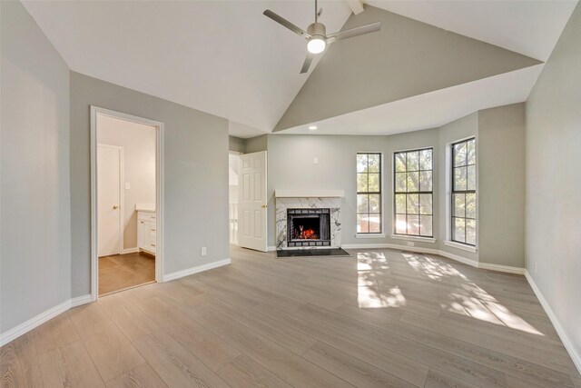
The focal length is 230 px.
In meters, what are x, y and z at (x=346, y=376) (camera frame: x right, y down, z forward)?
(0.37, 1.20, 1.52)

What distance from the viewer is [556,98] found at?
6.97 ft

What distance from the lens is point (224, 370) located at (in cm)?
159

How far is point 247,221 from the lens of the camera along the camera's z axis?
204 inches

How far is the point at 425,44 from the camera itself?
2.96 m

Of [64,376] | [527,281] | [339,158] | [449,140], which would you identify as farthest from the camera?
[339,158]

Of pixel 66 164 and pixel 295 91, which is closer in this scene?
pixel 66 164

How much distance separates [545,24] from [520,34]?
8.0 inches

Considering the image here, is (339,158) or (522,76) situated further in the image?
(339,158)

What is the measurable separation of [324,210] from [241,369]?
3770 millimetres

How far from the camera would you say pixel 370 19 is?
3.34m

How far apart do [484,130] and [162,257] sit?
17.2 feet

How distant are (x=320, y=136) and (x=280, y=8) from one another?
2.59 metres

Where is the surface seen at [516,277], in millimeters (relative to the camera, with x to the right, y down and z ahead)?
(3242, 1200, 3324)

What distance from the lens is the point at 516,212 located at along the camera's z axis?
348cm

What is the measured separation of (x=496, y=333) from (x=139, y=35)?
4484 millimetres

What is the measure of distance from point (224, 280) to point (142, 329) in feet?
4.15

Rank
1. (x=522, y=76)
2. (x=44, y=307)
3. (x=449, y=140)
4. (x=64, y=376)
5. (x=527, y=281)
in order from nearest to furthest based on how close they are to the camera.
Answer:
(x=64, y=376)
(x=44, y=307)
(x=522, y=76)
(x=527, y=281)
(x=449, y=140)

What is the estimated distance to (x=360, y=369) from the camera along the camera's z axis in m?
1.59

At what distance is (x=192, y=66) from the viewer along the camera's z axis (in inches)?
117

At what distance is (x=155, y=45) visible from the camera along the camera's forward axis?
2604 mm

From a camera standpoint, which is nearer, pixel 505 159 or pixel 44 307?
pixel 44 307

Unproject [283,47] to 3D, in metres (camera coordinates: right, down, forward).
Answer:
(-0.10, -2.13, 3.37)
